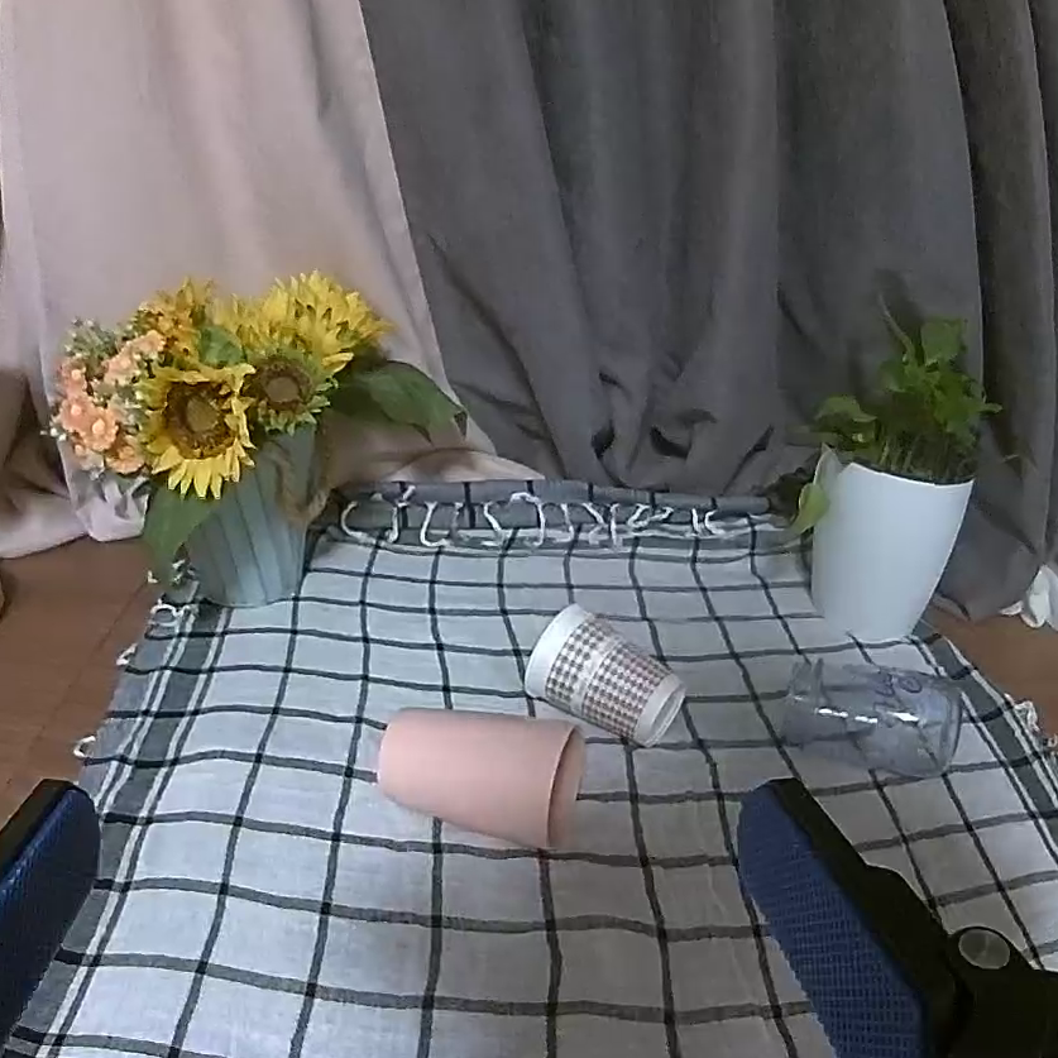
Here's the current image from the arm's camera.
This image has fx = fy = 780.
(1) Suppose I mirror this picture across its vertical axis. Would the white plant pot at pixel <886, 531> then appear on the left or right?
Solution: left
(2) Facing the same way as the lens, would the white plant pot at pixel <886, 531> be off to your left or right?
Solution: right
